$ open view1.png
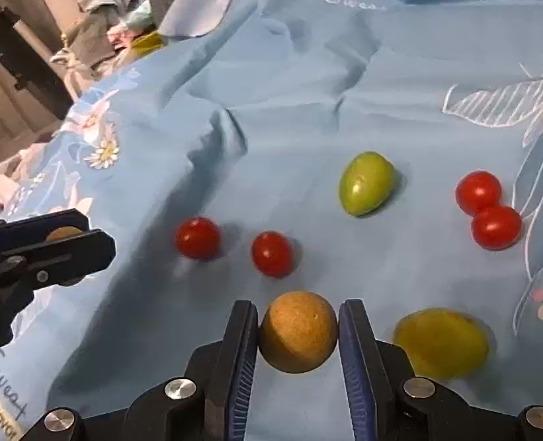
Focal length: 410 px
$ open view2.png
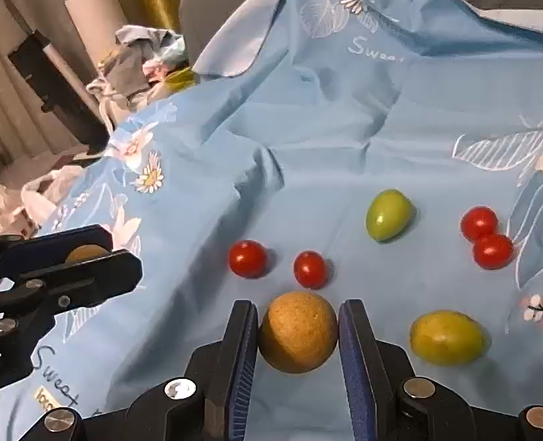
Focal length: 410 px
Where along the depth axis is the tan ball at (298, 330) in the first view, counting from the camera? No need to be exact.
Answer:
In camera coordinates, the tan ball at (298, 330) in the first view has a depth of 112 millimeters.
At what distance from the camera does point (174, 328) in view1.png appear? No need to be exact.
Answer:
Point (174, 328) in view1.png has a depth from the camera of 256 millimeters.
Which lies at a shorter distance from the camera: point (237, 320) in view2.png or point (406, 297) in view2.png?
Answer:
Between point (237, 320) in view2.png and point (406, 297) in view2.png, the one more in the foreground is point (237, 320) in view2.png.
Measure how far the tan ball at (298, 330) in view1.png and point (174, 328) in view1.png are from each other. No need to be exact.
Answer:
Between the tan ball at (298, 330) in view1.png and point (174, 328) in view1.png, the distance is 166 millimeters.
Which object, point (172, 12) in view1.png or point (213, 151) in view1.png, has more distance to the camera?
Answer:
Looking at point (172, 12) in view1.png and point (213, 151) in view1.png, the one further back is point (172, 12) in view1.png.
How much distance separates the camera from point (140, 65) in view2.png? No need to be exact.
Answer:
The z-distance from the camera to point (140, 65) in view2.png is 786 millimeters.
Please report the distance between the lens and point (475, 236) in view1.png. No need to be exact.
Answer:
Measured from the camera, point (475, 236) in view1.png is 216 millimeters away.
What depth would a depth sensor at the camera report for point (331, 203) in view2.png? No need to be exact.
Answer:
The depth of point (331, 203) in view2.png is 373 millimeters.
